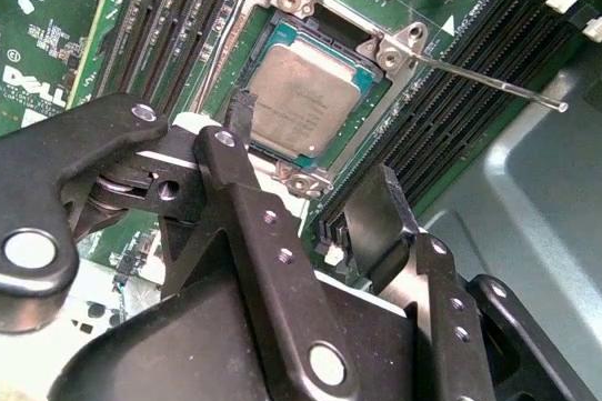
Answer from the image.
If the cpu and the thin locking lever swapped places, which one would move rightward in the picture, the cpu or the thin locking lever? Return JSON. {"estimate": "the cpu"}
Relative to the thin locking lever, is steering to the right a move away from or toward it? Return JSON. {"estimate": "toward"}
